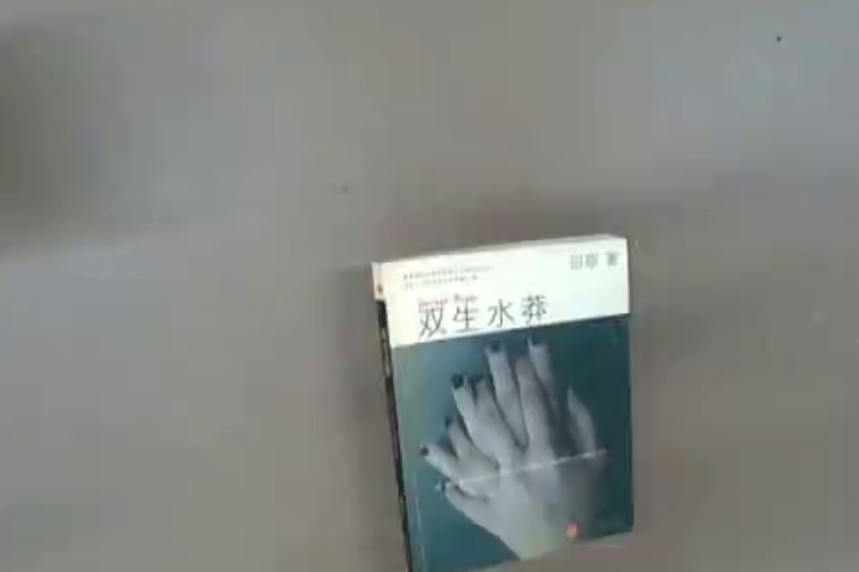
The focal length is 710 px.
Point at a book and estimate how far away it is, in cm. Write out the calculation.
Pixel: (505, 337)
Edge pixels: (498, 247), (534, 556)
Span in the image = sqrt((534 - 498)^2 + (556 - 247)^2) = 311 px
Actual span: about 21.2 cm
Depth = focal length * actual span / span in the image = 710 * 21.2 / 311 = 48.4 cm
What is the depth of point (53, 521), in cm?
44.0
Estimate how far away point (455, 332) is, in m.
0.432
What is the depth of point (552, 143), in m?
0.451
